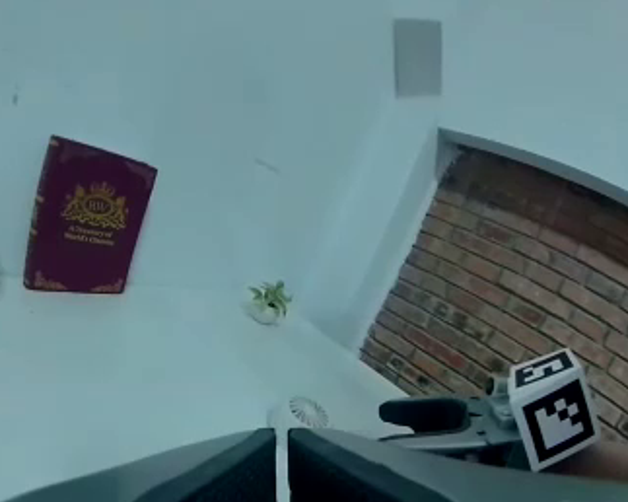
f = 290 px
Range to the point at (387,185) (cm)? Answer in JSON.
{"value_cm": 86.7}
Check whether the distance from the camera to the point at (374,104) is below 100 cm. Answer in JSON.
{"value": true}
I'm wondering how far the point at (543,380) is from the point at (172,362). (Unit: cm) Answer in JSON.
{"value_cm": 40.6}
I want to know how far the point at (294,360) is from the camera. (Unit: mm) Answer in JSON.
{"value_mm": 502}
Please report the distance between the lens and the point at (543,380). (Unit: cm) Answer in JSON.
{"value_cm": 19.3}
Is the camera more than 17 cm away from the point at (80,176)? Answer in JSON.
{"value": true}
